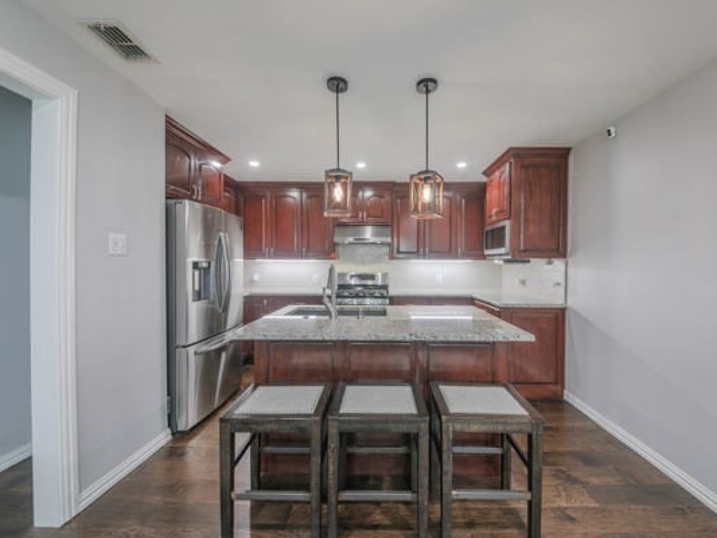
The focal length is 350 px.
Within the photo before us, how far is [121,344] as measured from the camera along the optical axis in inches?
83.6

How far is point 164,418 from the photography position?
101 inches

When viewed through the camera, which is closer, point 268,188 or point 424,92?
point 424,92

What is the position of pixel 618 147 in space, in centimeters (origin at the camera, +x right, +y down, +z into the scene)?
(196, -92, 256)

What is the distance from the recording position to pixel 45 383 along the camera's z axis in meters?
1.74

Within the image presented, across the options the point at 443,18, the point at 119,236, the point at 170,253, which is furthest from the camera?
the point at 170,253

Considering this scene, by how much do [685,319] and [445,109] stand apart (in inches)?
76.7

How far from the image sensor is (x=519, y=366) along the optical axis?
127 inches

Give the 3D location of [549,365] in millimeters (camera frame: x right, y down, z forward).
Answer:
(1787, 897, 3203)

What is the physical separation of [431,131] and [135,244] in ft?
7.40

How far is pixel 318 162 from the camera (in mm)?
3741

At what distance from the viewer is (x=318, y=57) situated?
1864 millimetres

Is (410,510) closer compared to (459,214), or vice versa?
(410,510)

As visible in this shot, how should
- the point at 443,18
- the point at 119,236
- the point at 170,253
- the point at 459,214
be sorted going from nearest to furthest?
1. the point at 443,18
2. the point at 119,236
3. the point at 170,253
4. the point at 459,214

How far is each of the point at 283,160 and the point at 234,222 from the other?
0.87 meters

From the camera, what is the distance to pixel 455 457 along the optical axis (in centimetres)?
203

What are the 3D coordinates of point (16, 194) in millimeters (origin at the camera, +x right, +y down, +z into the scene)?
(-2092, -459, 2276)

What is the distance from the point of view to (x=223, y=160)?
11.7ft

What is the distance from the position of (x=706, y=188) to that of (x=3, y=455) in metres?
4.28

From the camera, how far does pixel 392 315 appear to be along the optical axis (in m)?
2.36

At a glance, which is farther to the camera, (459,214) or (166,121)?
(459,214)

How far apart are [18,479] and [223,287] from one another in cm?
162

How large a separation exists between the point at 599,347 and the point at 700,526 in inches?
50.5
